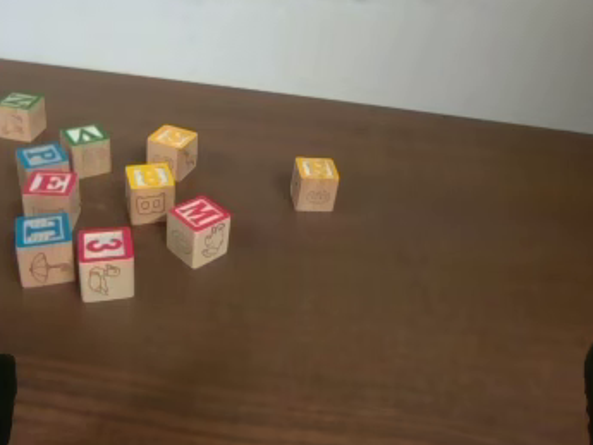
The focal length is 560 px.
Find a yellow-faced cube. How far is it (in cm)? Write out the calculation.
Position in the image: (315, 184)
Edges: (313, 209), (316, 158)
Size in pixels = sqrt((316 - 313)**2 + (209 - 158)**2) = 51 px
Physical size ~ 4.0 cm
Distance = focal length * physical size / size in pixels = 560 * 4.0 / 51 = 43.9 cm
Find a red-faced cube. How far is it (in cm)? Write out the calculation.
Position in the image: (103, 244)
Edges: (104, 228), (108, 299)
Size in pixels = sqrt((108 - 104)**2 + (299 - 228)**2) = 71 px
Physical size ~ 4.1 cm
Distance = focal length * physical size / size in pixels = 560 * 4.1 / 71 = 32.3 cm
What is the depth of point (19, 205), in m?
0.397
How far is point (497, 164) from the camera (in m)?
0.544
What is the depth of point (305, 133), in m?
0.550
